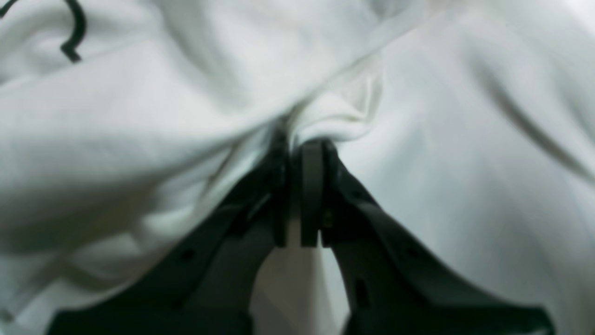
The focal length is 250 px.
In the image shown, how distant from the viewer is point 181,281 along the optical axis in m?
0.05

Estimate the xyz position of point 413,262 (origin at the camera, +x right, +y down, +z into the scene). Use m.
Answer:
(0.026, 0.022, 0.060)

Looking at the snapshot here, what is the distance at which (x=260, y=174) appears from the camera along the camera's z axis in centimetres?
9.4

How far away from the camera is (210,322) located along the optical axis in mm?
41

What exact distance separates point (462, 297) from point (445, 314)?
1.4 cm

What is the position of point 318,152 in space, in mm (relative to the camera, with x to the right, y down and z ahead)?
(6, -7, 98)

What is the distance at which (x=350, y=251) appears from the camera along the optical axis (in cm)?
8.4

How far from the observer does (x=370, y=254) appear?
7.1 cm

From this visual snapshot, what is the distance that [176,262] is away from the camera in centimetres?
5.9

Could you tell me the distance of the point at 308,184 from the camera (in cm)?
9.4

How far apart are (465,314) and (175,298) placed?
0.173 feet

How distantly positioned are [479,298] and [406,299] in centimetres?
1.4

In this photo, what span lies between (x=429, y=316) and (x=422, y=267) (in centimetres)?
2.0

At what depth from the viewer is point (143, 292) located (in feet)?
0.17

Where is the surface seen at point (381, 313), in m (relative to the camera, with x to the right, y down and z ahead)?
(0.013, 0.023, 0.040)

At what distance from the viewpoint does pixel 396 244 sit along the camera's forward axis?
0.07 meters
